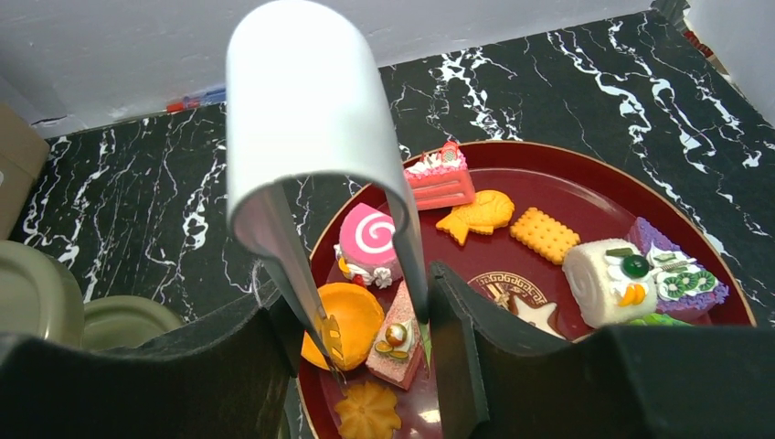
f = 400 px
If the gripper moves 27 cm in the direction it points, is it still short of the dark-red plate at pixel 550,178, or not? no
Is the gripper lined up with the pink toy pastry at pixel 437,176 to within 4 cm? no
Would a 9.1 cm advance of the TCP along its approach vector fall short of the pink toy pastry at pixel 437,176? yes
To grab the dark-red plate, do I steer left or right? Reply in plain English. Pretty sure it's right.
Distance of the orange pastry at pixel 364,409 from the gripper fingertips? Answer in cm. Reply in plain English. Approximately 15.3 cm.
